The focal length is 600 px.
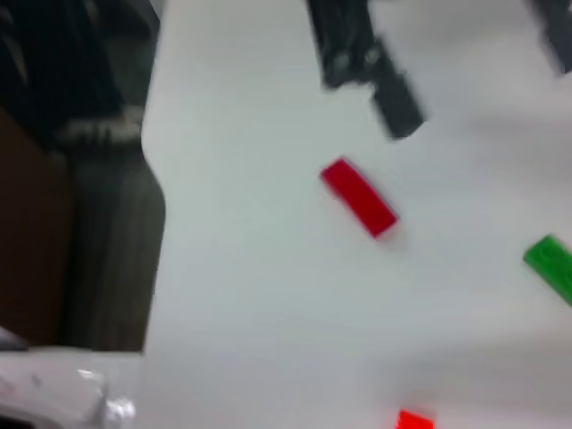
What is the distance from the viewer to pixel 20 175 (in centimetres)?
103.3

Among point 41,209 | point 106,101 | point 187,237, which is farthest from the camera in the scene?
point 106,101

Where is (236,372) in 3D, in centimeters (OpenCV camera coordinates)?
(-2.4, 7.7, 29.3)

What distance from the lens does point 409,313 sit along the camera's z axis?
0.962 feet

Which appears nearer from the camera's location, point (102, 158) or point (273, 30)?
point (273, 30)

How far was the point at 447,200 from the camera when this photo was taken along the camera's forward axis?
319 mm

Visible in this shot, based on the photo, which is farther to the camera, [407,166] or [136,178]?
[136,178]

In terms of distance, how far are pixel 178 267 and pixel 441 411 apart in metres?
0.153

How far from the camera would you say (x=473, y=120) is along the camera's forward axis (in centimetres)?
34.1

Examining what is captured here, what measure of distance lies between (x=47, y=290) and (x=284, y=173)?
32.96 inches

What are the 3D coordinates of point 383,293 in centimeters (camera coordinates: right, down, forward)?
(4.9, 4.0, 30.0)

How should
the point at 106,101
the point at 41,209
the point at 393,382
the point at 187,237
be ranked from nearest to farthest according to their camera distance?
the point at 393,382, the point at 187,237, the point at 41,209, the point at 106,101

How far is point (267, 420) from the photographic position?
0.918ft

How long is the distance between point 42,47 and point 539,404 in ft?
3.779

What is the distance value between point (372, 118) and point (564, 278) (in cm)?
13.8

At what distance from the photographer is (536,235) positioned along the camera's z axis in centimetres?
30.2

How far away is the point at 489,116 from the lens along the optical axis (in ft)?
1.117

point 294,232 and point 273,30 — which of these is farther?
point 273,30

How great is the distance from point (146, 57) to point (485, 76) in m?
1.223

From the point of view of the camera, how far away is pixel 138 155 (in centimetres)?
130.1

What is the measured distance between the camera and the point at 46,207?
1.109m

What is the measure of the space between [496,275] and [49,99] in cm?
118.6

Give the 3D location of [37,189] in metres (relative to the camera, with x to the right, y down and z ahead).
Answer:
(-0.448, -0.045, 1.090)
